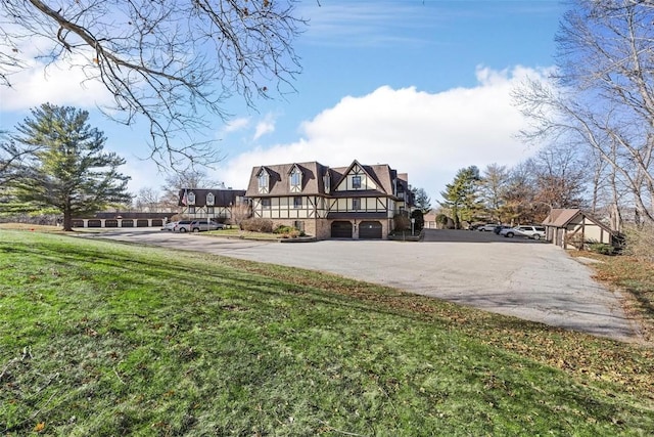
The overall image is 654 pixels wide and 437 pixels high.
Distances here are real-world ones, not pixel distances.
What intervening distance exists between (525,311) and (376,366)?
20.0ft

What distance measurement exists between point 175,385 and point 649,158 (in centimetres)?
1905

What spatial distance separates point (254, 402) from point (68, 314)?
9.67 feet

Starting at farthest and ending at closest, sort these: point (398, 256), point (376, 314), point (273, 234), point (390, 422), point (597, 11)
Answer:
1. point (273, 234)
2. point (398, 256)
3. point (597, 11)
4. point (376, 314)
5. point (390, 422)

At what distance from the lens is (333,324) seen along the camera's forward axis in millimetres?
5020

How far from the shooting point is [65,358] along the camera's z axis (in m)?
3.31

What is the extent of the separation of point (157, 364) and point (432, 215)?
76.2 metres

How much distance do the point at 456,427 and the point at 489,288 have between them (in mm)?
8795

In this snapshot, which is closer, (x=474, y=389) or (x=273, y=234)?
(x=474, y=389)

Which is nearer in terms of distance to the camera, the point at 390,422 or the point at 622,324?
the point at 390,422

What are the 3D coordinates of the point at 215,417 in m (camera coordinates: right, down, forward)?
(-1.00, 1.78, 2.79)

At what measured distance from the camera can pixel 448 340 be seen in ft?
16.1

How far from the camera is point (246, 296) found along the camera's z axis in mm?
5848

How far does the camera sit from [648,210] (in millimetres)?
15383

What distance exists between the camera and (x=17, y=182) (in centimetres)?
2441

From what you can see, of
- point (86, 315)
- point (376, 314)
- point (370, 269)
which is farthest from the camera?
point (370, 269)

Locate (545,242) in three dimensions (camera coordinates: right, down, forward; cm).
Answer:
(2285, 246, 3253)

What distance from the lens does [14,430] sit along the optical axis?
8.18 feet

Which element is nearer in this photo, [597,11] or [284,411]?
[284,411]

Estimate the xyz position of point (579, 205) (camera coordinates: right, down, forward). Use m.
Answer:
(33.10, -1.74, 40.66)

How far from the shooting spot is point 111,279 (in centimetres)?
552

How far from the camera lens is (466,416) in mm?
3049

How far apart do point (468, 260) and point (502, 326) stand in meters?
11.3
